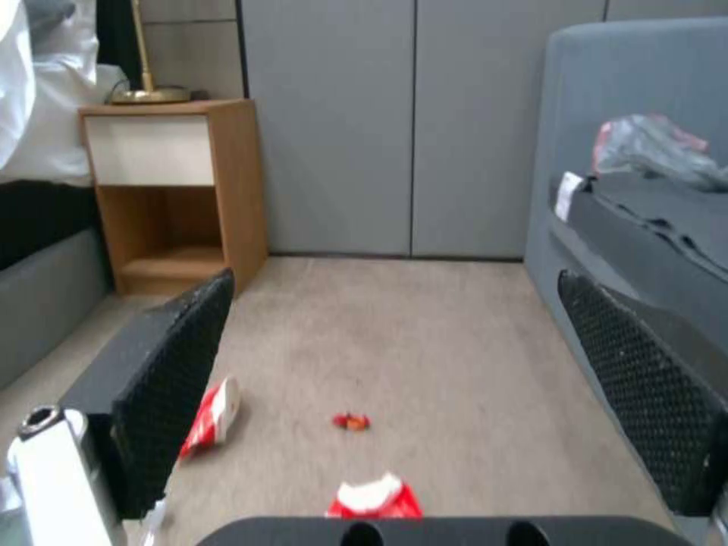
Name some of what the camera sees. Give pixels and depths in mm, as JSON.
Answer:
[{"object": "red scrap", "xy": [351, 420], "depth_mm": 743}]

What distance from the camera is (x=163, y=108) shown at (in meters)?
0.994

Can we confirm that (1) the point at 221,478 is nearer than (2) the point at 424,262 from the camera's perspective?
Yes

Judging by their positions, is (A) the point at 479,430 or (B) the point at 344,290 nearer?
(A) the point at 479,430

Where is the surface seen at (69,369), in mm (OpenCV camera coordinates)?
(-721, 177, 896)

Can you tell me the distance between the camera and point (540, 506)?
590 millimetres

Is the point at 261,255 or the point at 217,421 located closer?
the point at 217,421

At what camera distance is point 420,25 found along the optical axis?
1.172 metres

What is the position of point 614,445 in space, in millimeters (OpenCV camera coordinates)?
(468, 241, 679)

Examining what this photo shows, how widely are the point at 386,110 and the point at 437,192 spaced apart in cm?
28.3

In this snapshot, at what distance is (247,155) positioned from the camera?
1.247 metres

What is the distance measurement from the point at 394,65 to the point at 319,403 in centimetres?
86.1

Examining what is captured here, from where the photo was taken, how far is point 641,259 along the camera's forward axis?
0.616 m

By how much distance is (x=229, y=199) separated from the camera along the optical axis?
44.24 inches

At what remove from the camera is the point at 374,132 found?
1.293m

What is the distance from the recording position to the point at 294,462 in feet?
2.200

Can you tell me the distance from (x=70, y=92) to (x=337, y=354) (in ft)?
2.919

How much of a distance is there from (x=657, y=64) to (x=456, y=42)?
1.785 ft
